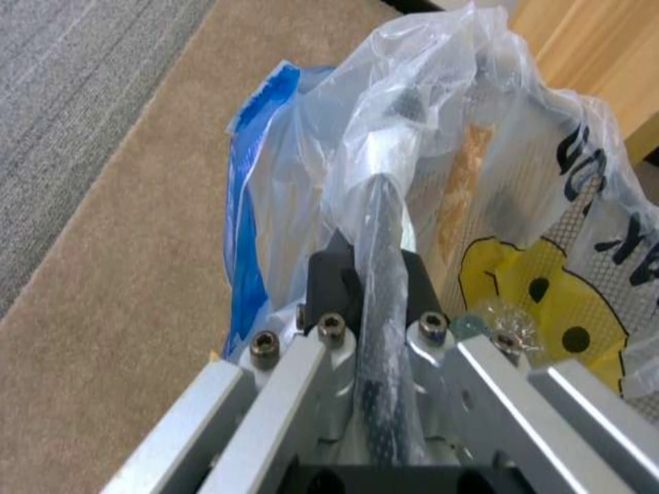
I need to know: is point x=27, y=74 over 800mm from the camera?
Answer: no
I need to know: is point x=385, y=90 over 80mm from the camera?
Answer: yes
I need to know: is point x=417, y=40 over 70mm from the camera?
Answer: yes
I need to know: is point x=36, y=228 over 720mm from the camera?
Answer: no
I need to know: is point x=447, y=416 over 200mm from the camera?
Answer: no
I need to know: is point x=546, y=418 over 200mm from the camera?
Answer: no
